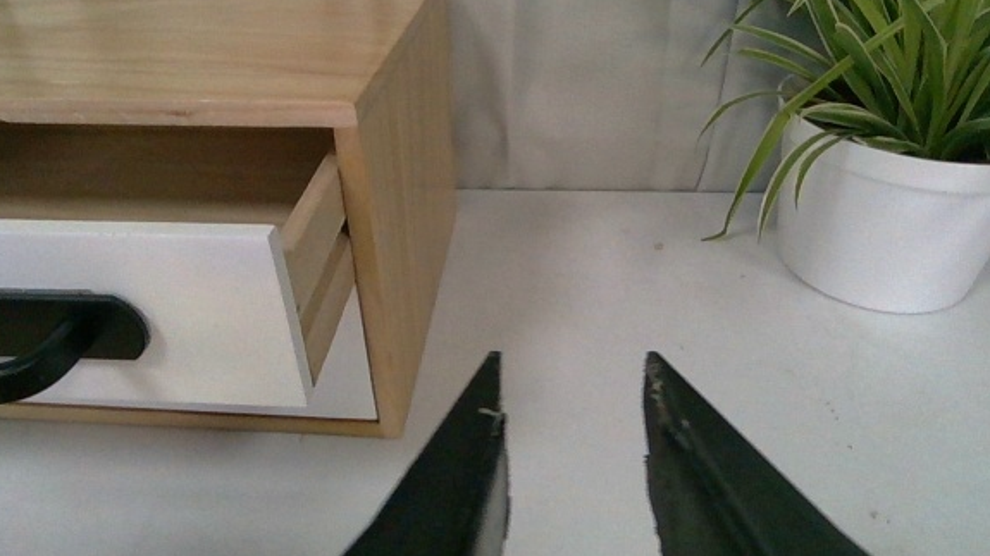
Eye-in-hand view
how far in front of the tool tip is the drawer at x=157, y=308, along the approach -> Still 11.3 centimetres.
Based on this wrist cam shot, is the drawer at x=157, y=308 left of where the TCP is now? Yes or no? -> yes
